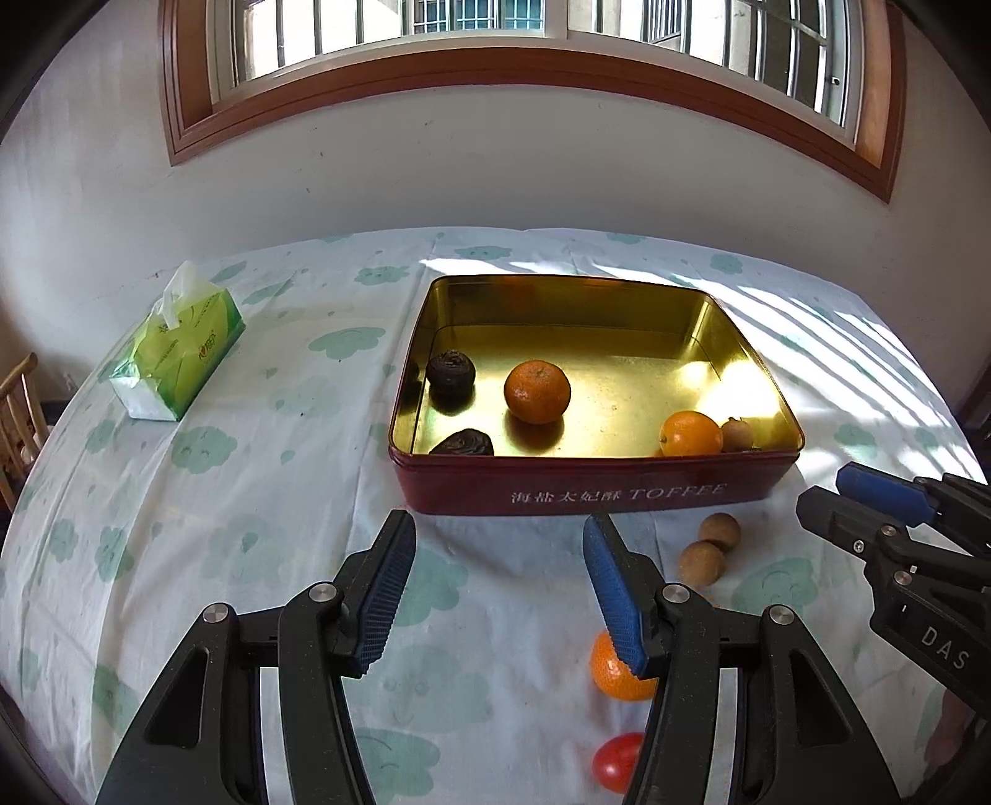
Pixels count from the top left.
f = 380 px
Prompt: After rotating the photo 90 degrees counterclockwise, is the small brown fruit at (736, 433) lower or higher than the green tissue pack?
1) higher 2) lower
Response: 1) higher

Prompt: If you packed items into a bag while scanning the picture left to right, would the small brown fruit at (736, 433) go in after the green tissue pack?
1) no 2) yes
Response: 2) yes

